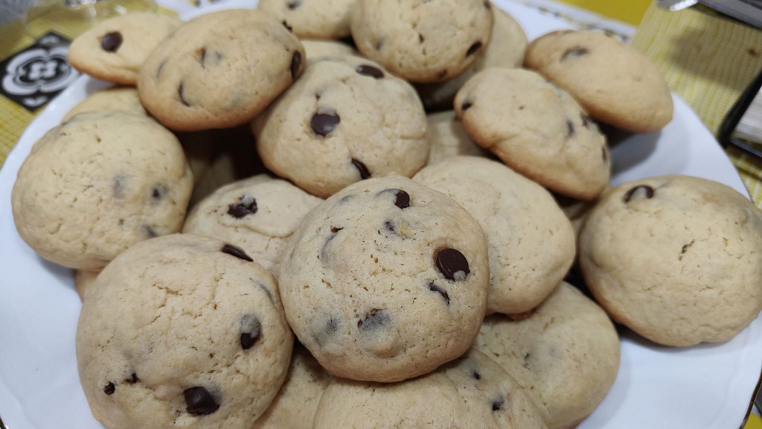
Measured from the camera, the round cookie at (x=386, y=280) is 6.2 inches away.
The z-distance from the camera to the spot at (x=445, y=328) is 6.1 inches.
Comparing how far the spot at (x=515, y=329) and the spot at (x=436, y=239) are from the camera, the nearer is the spot at (x=436, y=239).
